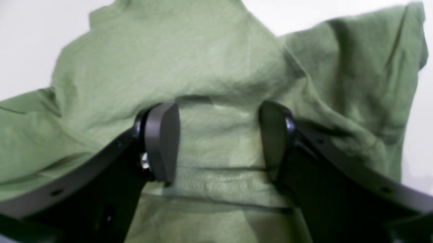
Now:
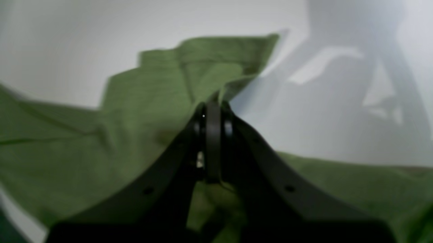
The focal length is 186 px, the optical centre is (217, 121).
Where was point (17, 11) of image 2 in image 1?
out of view
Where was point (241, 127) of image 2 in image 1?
on the gripper
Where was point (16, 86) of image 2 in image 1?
out of view
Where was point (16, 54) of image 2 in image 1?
out of view
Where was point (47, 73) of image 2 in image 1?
out of view
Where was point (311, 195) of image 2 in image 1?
on the gripper
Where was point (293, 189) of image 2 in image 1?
on the gripper
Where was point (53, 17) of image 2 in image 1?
out of view
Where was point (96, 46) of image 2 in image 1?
out of view
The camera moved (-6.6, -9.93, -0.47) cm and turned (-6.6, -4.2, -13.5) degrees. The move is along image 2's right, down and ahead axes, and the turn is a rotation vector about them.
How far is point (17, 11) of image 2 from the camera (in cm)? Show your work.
In image 1: out of view, so can't triangulate
Estimated depth ≈ 19.4 cm
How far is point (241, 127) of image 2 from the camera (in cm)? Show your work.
In image 1: it moves with the camera, so can't triangulate
Estimated depth ≈ 9.6 cm
